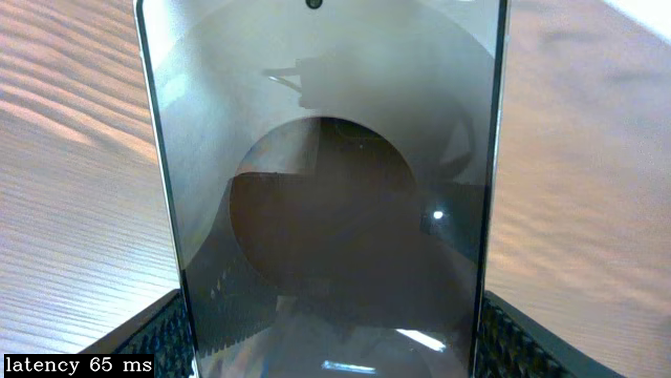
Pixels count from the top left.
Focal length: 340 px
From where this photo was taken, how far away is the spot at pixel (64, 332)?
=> 215 mm.
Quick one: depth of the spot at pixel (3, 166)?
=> 212 mm.
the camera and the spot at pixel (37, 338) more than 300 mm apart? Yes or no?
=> No.
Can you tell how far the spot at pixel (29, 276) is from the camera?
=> 211 mm.
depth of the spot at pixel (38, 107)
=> 220 mm.
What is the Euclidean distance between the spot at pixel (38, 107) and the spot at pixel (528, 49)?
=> 437 mm.
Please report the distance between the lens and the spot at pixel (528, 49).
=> 364 mm.
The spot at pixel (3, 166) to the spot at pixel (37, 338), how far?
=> 109 mm.
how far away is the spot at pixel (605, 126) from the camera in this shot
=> 395 mm.
